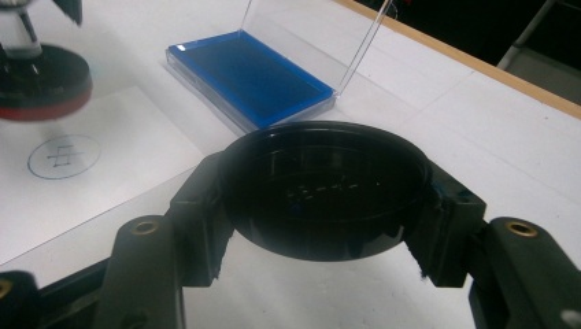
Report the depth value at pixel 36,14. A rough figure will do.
Its depth is about 12 inches.
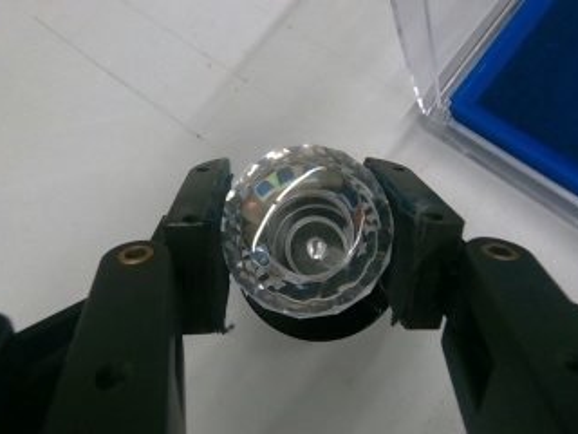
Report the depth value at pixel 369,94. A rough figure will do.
Its depth is about 6 inches.
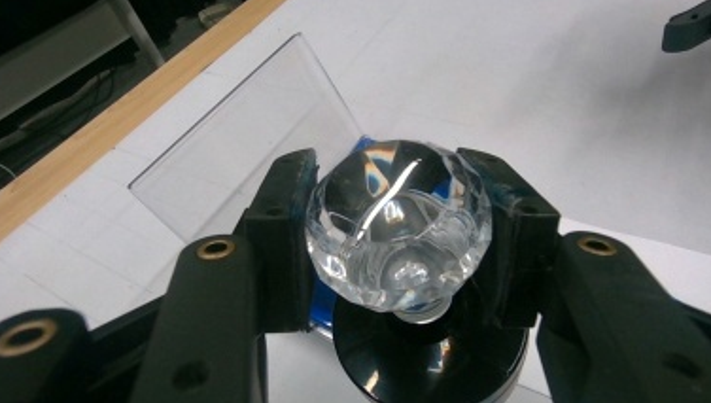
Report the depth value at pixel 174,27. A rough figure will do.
Its depth is about 78 inches.
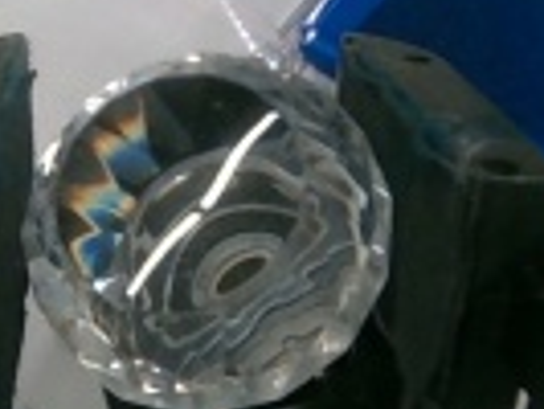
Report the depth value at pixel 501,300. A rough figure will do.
Its depth is about 3 inches.
